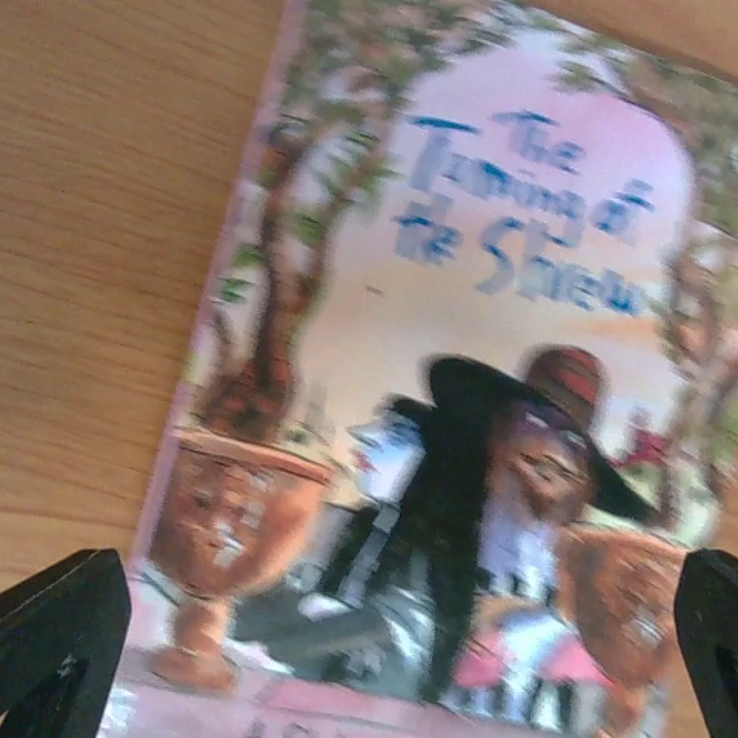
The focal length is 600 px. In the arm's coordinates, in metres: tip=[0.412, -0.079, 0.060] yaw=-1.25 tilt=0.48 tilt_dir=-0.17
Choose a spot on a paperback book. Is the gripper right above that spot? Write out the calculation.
Paperback book: pixel (480, 385)
Spot straight below the gripper: (359, 524)
Offset right in the image: about 0.028 m
Offset up in the image: about 0.031 m
Image right, in the arm's axes = (cos(yaw), sin(yaw)) = (cos(-1.25), sin(-1.25)) = (0.315, -0.949)
Image up, in the arm's axes = (-sin(yaw), cos(yaw)) = (0.949, 0.315)
Move = offset right * image right + offset up * image up = 0.028 * (0.315, -0.949) + 0.031 * (0.949, 0.315) = (0.038, -0.017) m
New position = tip + move = (0.412, -0.079) + (0.038, -0.017) = (0.450, -0.096) m
Length of the move = sqrt(0.038^2 + (-0.017)^2) = 0.042 m
Lined up (within 0.02 m)? 0.042 >= 0.02, so no
